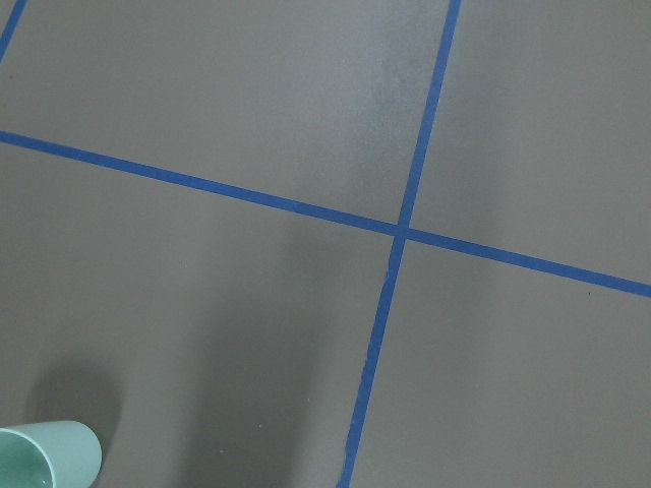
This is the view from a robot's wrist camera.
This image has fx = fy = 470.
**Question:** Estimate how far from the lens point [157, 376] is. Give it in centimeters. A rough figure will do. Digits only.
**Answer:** 38

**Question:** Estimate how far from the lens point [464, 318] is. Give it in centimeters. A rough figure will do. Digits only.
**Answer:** 39

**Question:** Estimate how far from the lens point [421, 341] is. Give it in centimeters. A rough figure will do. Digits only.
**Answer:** 39

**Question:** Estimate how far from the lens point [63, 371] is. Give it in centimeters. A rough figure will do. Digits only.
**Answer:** 38

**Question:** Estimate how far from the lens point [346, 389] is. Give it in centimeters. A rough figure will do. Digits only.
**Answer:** 38

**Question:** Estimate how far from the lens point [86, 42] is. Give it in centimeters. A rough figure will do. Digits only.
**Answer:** 44

